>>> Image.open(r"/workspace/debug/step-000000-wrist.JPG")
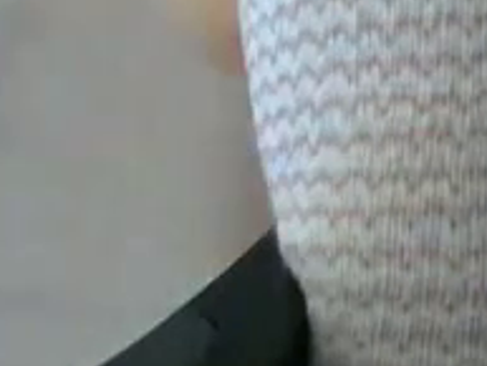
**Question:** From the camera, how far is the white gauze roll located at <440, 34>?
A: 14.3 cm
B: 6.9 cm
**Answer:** B

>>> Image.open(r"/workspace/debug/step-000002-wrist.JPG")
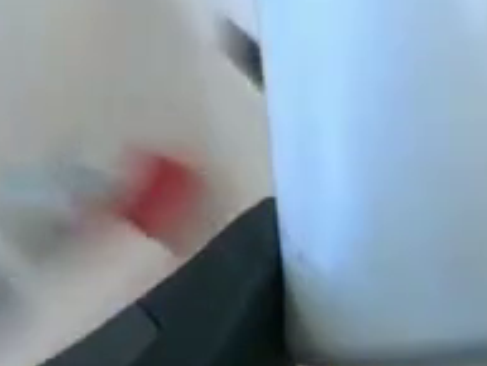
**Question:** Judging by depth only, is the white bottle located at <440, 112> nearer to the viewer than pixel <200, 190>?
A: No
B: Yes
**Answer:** B

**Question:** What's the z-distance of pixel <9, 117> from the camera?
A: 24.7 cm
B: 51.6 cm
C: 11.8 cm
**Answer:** B

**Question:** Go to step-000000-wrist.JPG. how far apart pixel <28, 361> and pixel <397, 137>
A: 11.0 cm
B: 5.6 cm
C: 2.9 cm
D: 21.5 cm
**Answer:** D

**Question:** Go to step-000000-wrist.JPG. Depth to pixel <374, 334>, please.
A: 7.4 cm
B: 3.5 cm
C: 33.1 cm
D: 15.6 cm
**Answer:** A

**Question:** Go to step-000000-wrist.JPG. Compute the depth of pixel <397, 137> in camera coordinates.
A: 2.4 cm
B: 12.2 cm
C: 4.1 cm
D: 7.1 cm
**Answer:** D

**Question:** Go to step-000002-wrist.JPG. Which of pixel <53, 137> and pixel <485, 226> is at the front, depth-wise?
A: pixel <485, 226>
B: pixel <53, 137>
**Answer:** A

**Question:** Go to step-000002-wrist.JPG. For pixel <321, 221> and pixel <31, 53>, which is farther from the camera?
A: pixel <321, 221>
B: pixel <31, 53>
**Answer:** B

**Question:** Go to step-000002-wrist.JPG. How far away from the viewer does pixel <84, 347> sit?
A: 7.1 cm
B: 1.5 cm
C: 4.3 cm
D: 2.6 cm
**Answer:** A

